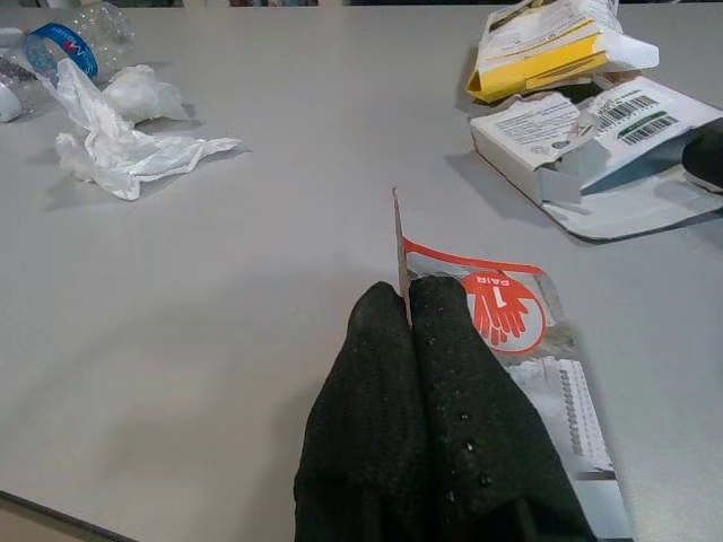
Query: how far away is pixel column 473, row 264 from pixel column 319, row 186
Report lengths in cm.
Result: 13.3 cm
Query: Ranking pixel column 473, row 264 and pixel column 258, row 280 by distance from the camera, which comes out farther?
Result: pixel column 258, row 280
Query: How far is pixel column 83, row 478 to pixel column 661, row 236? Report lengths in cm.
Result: 23.5 cm
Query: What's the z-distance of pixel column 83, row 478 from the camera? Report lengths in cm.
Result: 13.2 cm
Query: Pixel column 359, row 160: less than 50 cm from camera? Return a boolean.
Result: true
